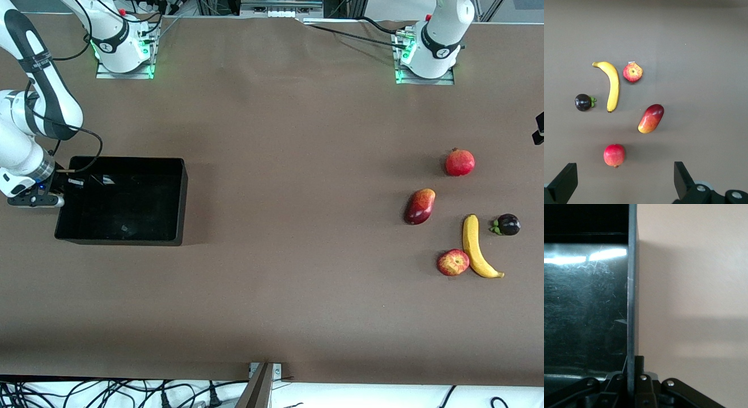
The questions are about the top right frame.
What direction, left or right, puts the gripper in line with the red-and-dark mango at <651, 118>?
Right, no doubt.
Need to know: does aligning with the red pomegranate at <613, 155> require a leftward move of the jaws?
Yes.
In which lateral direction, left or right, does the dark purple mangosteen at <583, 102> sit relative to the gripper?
Confirmed: left.
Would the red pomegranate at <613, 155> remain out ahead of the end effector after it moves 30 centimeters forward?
Yes.
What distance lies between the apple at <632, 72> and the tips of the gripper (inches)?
That's about 17.1 inches.
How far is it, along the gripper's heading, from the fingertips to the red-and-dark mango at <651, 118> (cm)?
41.4 centimeters from the fingertips.
